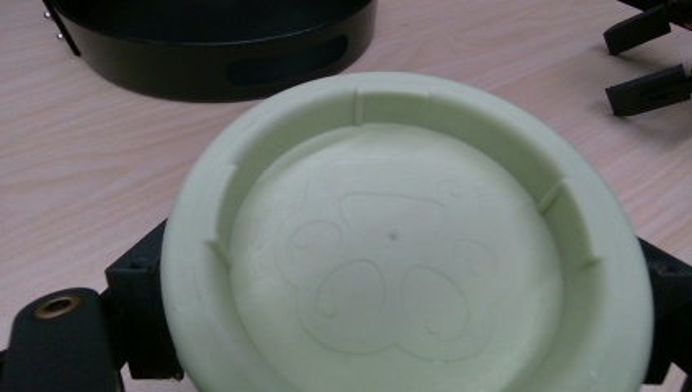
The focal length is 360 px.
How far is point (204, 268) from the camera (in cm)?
6.2
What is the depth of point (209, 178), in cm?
7.2
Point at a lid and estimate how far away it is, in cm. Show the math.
Position in the image: (402, 253)
Endpoints: (167, 232), (632, 232)
Size in the image = 632 - 167 = 465 px
Physical size ≈ 8.8 cm
Depth = focal length · physical size / size in the image = 360 · 8.8 / 465 = 6.8 cm
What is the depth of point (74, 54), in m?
0.26
